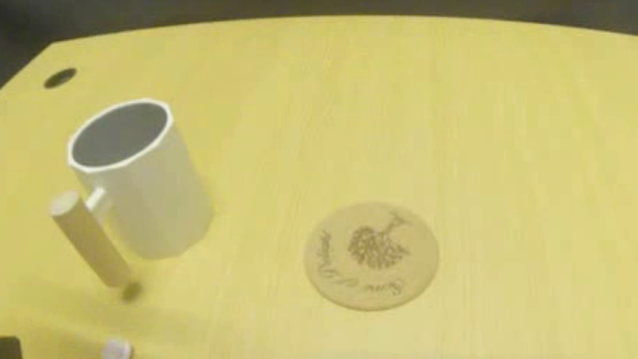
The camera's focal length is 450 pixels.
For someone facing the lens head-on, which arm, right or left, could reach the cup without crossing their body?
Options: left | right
right
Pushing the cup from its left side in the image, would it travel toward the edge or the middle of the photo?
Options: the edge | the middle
the middle
